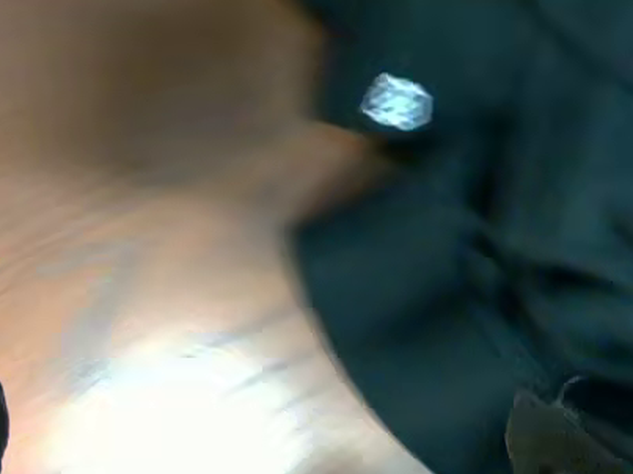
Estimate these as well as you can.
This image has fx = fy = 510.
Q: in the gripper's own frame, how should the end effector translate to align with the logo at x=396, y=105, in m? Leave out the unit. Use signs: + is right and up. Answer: +0.053, +0.035
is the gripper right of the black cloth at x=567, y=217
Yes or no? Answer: No
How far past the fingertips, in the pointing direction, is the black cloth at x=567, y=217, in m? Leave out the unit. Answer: 0.104
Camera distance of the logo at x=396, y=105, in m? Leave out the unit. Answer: 0.199
